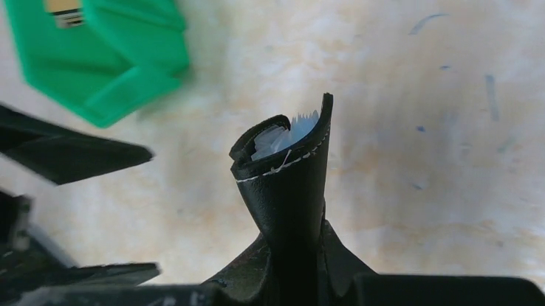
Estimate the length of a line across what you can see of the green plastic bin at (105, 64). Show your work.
True span ≈ 13.5 cm
Edge pixels: (21, 63), (188, 63)
Apparent span = 188 − 21 = 167 px
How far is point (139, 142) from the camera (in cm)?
32.5
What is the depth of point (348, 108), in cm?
20.5
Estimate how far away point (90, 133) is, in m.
0.37
